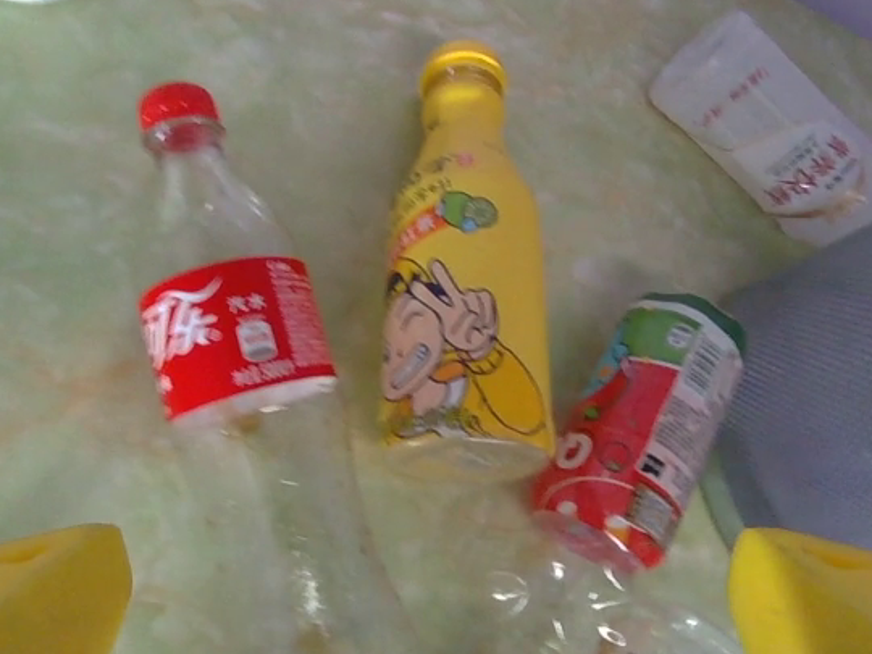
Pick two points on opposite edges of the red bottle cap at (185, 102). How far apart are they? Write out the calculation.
Actual size ~ 2.7 cm
Endpoints: (139, 109), (211, 99)
Size in the image = sqrt((211 - 139)**2 + (109 - 99)**2) = 73 px
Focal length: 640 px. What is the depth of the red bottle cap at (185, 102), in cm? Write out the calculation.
Depth = focal length * actual size / size in the image = 640 * 2.7 / 73 = 23.7 cm
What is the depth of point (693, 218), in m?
0.396
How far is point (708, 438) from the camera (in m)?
0.273
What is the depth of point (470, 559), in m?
0.278
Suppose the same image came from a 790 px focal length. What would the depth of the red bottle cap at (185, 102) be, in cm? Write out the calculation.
Depth = focal length * actual size / size in the image = 790 * 2.7 / 73 = 29.2 cm
